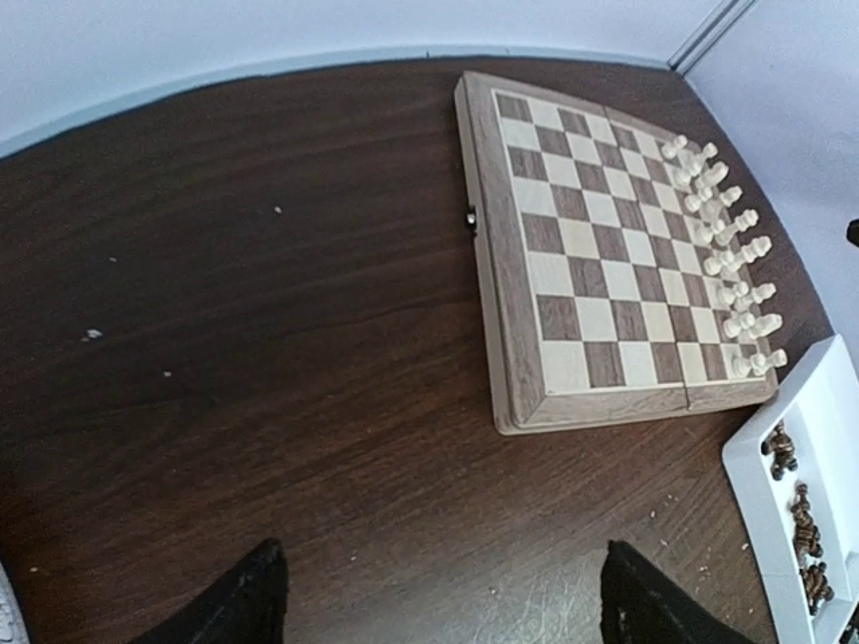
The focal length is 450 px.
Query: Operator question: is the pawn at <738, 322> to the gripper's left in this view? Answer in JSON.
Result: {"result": false}
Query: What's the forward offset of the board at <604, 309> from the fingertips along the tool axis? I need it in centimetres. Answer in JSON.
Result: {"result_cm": 21.1}
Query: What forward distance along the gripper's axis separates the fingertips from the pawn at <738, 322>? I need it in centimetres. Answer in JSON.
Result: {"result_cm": 23.5}
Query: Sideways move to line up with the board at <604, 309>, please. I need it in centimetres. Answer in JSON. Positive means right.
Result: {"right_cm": 10.7}
